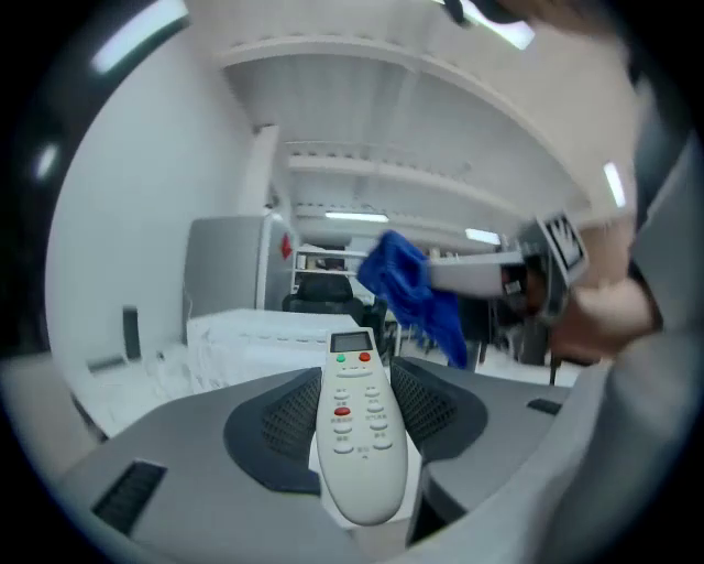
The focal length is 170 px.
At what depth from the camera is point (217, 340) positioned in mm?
301

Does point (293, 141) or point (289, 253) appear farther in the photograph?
point (293, 141)

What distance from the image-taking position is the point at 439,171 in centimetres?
215.4

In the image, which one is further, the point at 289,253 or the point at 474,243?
the point at 474,243

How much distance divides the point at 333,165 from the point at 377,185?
0.969m

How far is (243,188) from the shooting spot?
1262 mm

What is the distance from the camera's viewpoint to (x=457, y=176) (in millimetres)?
2202

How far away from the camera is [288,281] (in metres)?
1.119

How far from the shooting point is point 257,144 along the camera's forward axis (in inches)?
50.90

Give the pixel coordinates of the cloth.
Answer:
[413,290]

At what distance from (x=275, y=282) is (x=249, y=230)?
31.4 centimetres

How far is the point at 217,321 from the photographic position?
33.1 centimetres

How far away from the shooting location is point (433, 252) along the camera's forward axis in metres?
3.898

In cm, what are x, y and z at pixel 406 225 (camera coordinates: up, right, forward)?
(138.4, 132.9, 404.1)

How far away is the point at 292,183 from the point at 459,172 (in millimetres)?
2599

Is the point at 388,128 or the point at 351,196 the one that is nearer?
the point at 388,128

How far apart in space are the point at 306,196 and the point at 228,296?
115.84 inches

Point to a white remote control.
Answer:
(358, 424)

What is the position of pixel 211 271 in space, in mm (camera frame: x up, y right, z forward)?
(41, -760, 724)
